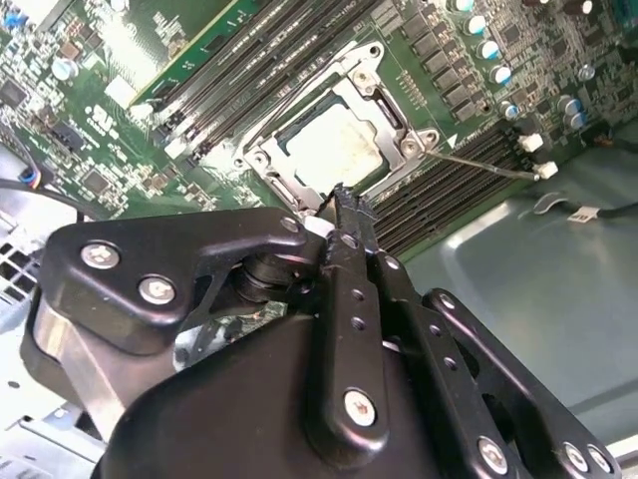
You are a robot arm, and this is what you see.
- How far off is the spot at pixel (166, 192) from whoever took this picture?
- About 23.5 centimetres.
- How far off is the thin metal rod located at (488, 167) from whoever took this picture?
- About 22.6 centimetres.
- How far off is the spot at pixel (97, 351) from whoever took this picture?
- About 6.5 centimetres.
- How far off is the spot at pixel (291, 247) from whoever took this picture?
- About 10.8 centimetres.
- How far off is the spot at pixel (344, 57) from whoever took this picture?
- About 19.6 centimetres.
